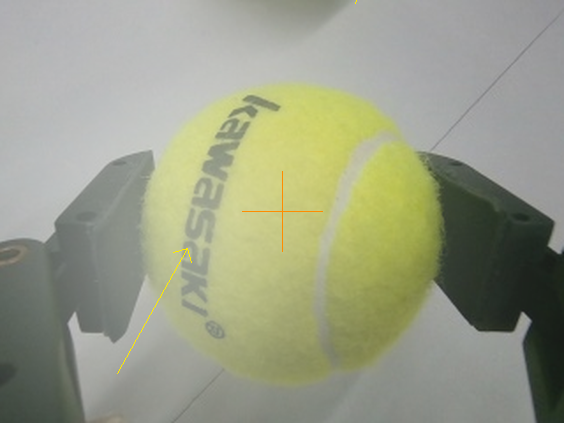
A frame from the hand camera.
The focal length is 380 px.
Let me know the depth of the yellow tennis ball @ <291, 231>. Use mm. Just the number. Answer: 66
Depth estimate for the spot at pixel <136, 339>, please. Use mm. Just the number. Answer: 110
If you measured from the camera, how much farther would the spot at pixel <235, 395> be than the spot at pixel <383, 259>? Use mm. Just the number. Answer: 40
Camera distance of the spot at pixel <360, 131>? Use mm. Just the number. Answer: 75
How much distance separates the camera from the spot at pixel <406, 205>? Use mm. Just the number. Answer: 74
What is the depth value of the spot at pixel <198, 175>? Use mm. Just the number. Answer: 72
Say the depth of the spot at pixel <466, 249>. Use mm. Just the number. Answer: 89
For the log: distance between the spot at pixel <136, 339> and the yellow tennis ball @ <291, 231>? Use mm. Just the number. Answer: 71
